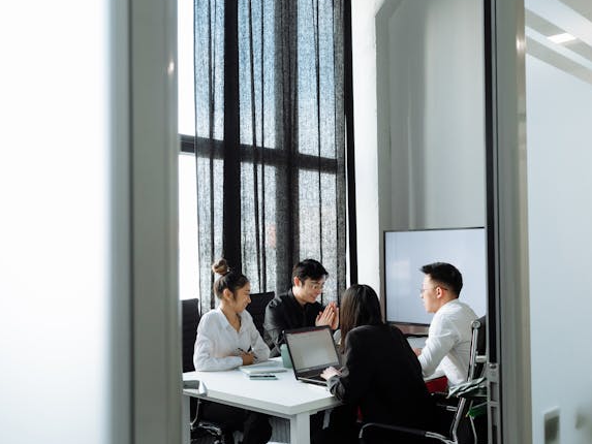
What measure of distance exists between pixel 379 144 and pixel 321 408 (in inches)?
123

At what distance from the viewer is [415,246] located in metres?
5.26

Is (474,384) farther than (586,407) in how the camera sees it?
Yes

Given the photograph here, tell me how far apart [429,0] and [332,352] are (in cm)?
334

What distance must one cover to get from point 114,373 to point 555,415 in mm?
1427

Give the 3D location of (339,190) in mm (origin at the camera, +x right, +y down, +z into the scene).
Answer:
(348, -257, 5376)

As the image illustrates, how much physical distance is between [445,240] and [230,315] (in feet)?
6.68

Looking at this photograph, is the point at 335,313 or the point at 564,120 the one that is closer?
the point at 564,120

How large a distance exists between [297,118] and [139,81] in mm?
4202

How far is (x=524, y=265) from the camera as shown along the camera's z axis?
165 centimetres

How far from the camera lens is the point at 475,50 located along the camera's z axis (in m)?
5.20

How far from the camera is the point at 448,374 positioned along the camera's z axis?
3467 millimetres

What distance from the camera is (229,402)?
2.94 meters

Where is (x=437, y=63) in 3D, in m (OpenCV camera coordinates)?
(1.13, -1.28, 5.40)

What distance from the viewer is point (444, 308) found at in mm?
3436

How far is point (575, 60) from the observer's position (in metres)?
2.00

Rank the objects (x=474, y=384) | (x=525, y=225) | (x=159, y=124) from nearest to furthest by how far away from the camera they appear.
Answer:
1. (x=159, y=124)
2. (x=525, y=225)
3. (x=474, y=384)

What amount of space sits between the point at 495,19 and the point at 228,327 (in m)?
2.49

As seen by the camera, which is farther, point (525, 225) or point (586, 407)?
point (586, 407)

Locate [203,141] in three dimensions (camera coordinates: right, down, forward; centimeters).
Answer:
(-63, -54, 433)

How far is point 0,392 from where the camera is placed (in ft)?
2.25

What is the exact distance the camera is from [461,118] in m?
5.27

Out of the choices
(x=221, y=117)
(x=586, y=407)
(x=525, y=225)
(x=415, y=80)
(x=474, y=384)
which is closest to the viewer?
(x=525, y=225)
